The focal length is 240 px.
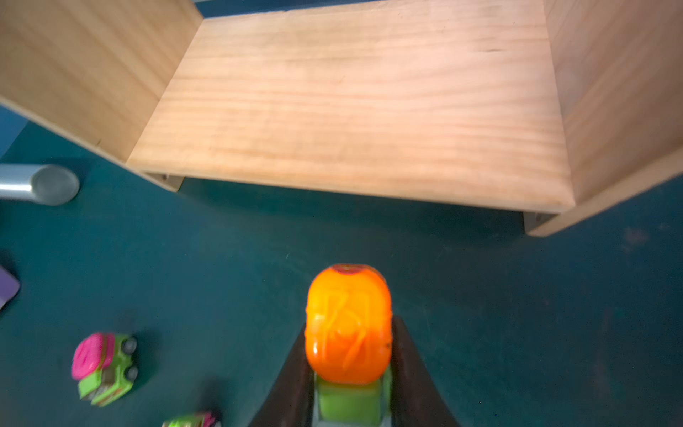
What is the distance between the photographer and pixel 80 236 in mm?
299

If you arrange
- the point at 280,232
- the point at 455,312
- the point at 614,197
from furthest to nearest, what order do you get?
the point at 280,232 > the point at 455,312 > the point at 614,197

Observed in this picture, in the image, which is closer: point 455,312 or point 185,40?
point 455,312

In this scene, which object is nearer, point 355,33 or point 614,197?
point 614,197

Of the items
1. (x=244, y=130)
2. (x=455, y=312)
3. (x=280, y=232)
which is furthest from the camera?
(x=280, y=232)

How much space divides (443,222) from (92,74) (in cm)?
32.1

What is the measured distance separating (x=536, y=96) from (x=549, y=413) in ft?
0.67

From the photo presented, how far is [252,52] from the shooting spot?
0.26 meters

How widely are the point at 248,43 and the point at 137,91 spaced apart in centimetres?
12.0

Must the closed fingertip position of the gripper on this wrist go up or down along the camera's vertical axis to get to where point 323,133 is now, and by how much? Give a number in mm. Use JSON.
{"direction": "up", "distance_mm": 100}

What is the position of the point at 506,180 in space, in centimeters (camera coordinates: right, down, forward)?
(10.7, -1.0, 15.8)

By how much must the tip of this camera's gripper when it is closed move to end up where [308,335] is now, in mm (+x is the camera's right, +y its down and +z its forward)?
(-9, -12, -24)

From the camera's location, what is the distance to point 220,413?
19.7 cm

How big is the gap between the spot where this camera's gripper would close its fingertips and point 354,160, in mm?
120

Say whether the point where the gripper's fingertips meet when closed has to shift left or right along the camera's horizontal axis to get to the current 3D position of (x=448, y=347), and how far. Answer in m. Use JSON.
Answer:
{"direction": "right", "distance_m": 0.081}

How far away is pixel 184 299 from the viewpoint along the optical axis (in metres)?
0.24

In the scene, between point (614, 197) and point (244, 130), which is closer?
point (614, 197)

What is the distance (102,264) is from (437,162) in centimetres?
37.5

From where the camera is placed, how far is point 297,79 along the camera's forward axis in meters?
0.23

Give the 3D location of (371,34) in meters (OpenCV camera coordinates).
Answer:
(0.027, -0.148, 0.235)

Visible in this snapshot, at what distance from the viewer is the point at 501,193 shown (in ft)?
0.52

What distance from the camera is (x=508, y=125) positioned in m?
0.17

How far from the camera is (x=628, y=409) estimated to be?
15.3 centimetres

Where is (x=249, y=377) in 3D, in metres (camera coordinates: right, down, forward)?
(-0.079, 0.144, 0.202)

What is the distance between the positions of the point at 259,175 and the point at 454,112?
0.536 feet

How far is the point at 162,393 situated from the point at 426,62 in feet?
1.17

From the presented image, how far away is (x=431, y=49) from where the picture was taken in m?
0.21
